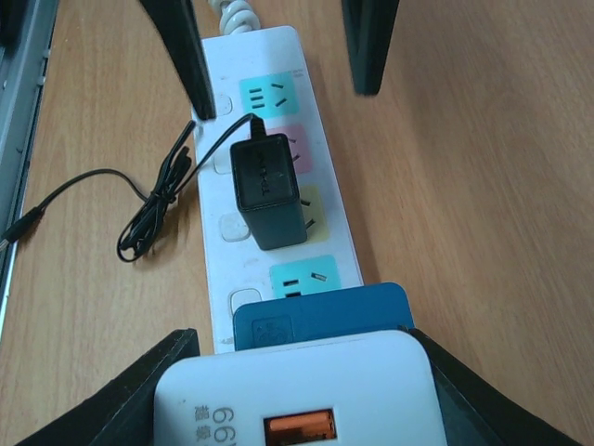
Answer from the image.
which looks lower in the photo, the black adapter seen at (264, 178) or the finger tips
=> The finger tips
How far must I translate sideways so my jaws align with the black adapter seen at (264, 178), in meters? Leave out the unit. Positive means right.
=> -0.013
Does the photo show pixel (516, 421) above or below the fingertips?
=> Below
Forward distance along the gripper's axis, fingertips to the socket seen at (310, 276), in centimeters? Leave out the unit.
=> 8.2
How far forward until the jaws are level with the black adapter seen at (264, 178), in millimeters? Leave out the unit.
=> 72
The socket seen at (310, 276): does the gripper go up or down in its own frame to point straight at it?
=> down
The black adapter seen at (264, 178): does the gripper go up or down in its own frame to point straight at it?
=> up
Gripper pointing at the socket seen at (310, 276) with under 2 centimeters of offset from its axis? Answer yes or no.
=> No
